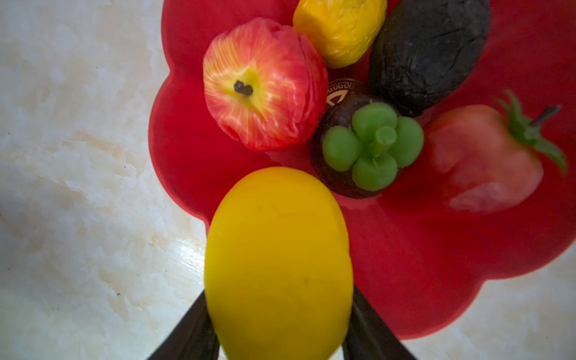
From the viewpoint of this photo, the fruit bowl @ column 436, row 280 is 12.2 cm away.
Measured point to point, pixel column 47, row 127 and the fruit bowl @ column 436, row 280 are 33.1 cm apart.
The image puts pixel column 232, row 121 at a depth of 10.6 cm.
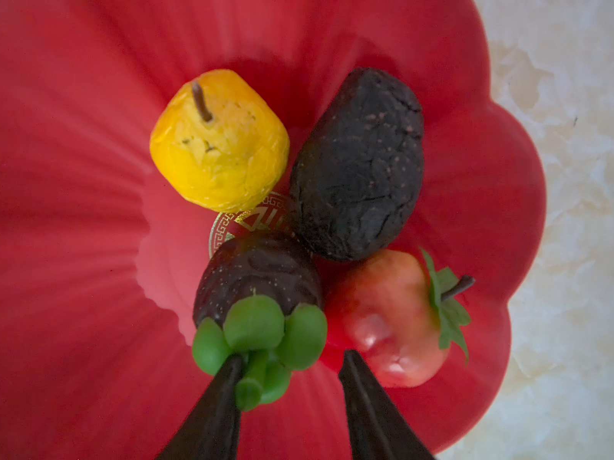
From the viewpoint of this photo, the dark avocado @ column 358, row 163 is 9.8 cm away.
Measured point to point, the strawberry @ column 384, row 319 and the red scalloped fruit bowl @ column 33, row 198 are 15.0 cm apart.
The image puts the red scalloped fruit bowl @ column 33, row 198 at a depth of 9.5 cm.
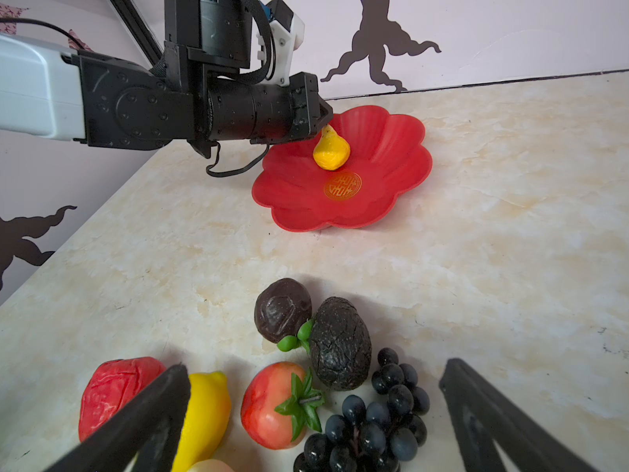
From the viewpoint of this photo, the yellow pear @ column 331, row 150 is 40.2 cm away.
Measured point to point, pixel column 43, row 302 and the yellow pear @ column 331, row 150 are 54.2 cm apart.
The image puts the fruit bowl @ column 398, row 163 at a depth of 38.3 cm.
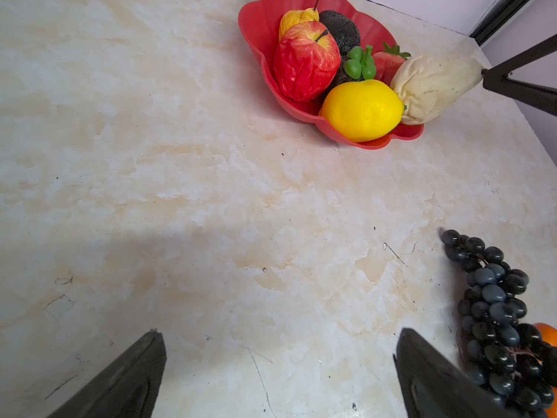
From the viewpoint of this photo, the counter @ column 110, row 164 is 20.6 cm away.
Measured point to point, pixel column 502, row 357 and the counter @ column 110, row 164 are 37.5 cm apart.
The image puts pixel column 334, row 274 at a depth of 24.3 cm.
